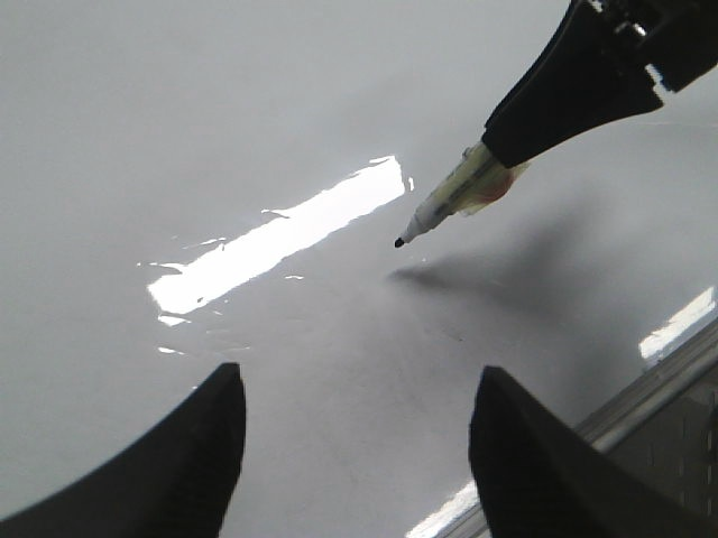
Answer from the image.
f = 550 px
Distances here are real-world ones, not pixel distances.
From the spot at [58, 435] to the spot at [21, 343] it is 5.1 centimeters.
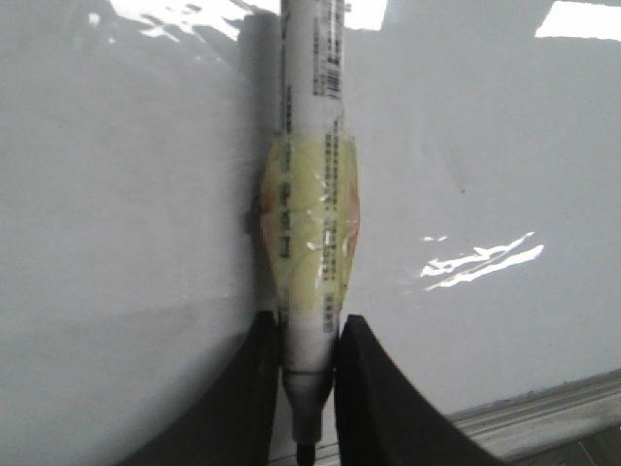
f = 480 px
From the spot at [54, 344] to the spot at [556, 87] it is 18.3 centimeters.
